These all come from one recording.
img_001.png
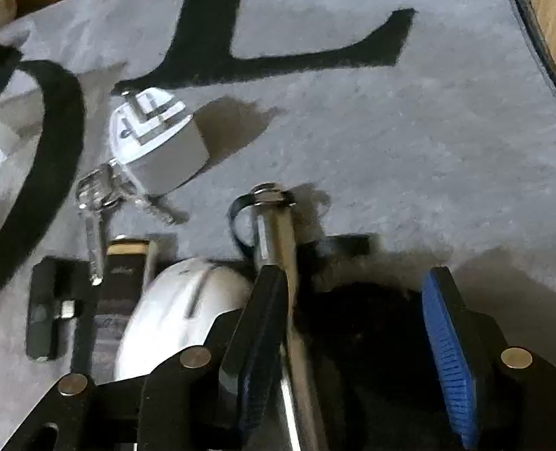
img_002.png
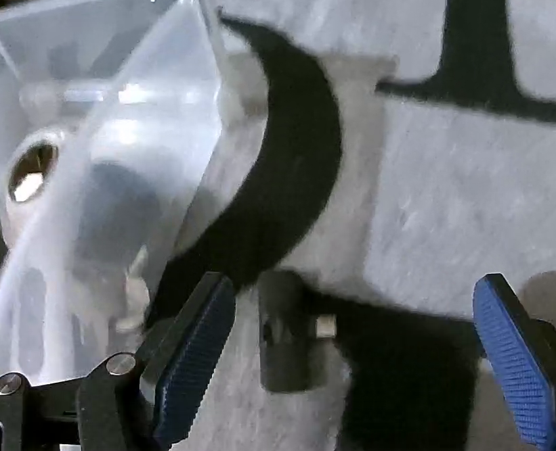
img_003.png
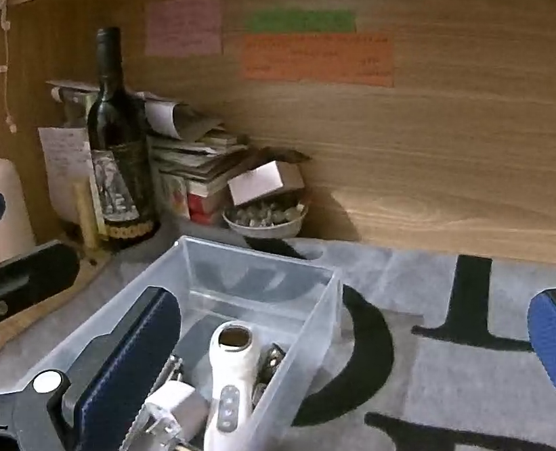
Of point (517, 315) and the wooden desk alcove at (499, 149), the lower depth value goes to point (517, 315).
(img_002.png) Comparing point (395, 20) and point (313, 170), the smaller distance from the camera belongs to point (313, 170).
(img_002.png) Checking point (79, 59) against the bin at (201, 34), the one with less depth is the bin at (201, 34).
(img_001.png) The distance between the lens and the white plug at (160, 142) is 15.8 cm.
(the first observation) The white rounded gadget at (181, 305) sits 10.8 cm from the camera.
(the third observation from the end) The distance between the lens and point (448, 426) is 10.8 cm.
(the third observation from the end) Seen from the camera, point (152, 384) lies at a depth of 7.2 cm.
